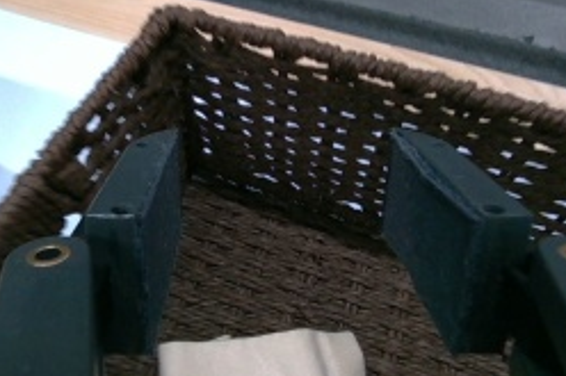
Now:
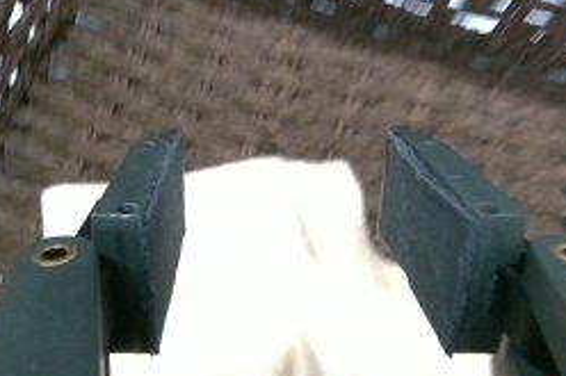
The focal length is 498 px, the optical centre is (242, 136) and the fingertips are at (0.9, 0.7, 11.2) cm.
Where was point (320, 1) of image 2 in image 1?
[334, 215]
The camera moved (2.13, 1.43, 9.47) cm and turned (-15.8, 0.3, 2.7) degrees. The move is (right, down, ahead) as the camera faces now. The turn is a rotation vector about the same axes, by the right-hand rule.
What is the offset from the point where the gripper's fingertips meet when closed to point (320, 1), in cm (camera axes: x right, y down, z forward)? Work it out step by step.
In image 1: (334, 215)
Lens distortion: small
Corrected for the turn = (334, 215) rotated by (15.8, -0.3, -2.7) degrees = (331, 72)
Shift in y = 72 − 1 = 71 px
Pixels from centre = 72 − 136 = -64 px
Depth = (focal length × move down − pixels from centre × move ahead) / shift = (498 × 1.43 − (-64) × 9.47) / 71 = (712.14 − (-606.08)) / 71 = 1318.22 / 71 = 18.6 cm
Right of the camera = (x − centre x) × depth / focal length = (320 − 242) × 18.6 / 498 = 2.9 cm
Down from the camera = (y − centre y) × depth / focal length = (1 − 136) × 18.6 / 498 = -5.0 cm
Offset = (right, down, depth) − fingertips = (2.9, -5.0, 18.6) − (0.9, 0.7, 11.2) = (2.0, -5.7, 7.4) cm
If I closed now, would that point be between the fingertips? no
